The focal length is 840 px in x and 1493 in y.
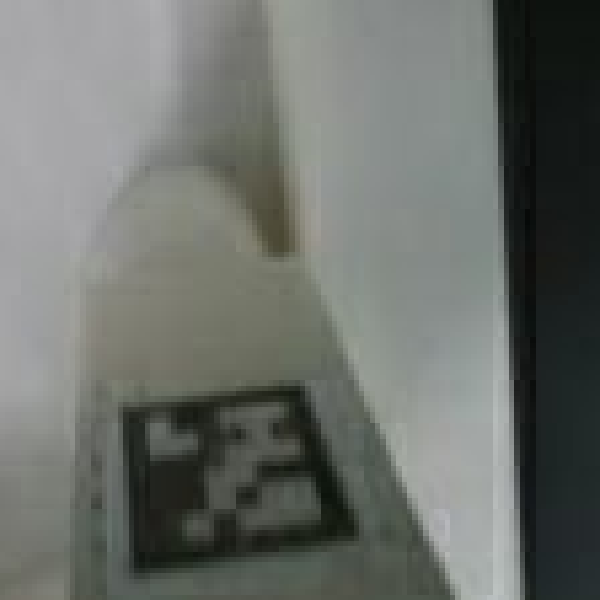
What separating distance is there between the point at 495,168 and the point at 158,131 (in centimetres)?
5.3

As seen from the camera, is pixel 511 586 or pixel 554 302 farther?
pixel 554 302

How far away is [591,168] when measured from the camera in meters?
0.15

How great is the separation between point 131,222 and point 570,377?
80mm

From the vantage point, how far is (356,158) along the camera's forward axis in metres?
0.12

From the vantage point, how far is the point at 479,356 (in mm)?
123

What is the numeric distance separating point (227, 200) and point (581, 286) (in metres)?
0.06

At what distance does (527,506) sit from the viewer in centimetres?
16.2

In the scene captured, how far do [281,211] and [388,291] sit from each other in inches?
1.13

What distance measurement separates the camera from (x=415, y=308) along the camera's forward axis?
12.0 centimetres

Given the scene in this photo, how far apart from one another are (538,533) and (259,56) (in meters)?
0.07

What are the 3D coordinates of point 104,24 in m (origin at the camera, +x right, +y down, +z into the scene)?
(-0.031, -0.025, 0.132)

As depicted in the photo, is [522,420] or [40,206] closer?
[40,206]

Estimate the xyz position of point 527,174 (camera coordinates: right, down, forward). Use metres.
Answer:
(0.038, -0.012, 0.150)

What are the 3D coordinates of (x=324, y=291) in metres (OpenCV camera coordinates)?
(0.003, -0.001, 0.118)

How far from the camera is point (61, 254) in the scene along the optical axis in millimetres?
138

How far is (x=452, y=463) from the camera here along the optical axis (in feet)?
0.41

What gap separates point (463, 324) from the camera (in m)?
0.12

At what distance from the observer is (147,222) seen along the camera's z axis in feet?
0.44

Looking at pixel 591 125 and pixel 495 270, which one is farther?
pixel 591 125

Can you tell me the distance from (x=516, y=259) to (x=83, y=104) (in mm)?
76
